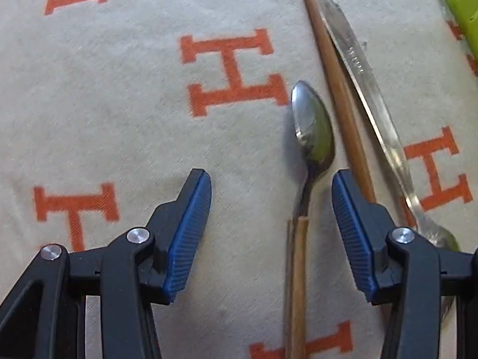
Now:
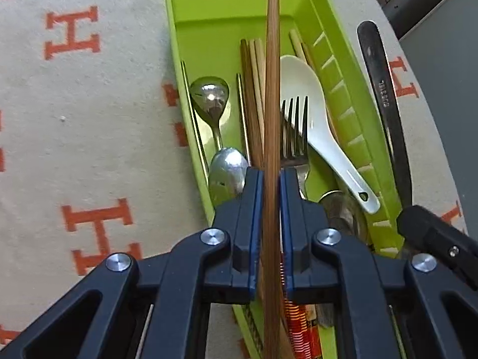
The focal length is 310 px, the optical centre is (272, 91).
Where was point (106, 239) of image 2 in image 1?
[436, 177]
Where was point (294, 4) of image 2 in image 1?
out of view
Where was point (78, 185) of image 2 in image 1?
[400, 117]
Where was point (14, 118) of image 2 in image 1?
[292, 41]
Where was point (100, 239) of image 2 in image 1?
[431, 179]
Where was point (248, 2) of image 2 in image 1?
out of view
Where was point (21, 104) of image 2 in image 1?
[300, 26]
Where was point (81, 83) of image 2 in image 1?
[372, 10]
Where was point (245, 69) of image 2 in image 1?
out of view
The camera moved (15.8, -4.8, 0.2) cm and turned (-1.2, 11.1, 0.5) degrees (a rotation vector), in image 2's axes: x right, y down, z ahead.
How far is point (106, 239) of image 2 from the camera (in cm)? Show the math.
In image 1: (436, 177)
Lens distortion: too large to triangulate
Depth by eye ≈ 15.2 cm
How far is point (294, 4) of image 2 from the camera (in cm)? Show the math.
In image 1: out of view, so can't triangulate
Depth by eye ≈ 24.7 cm
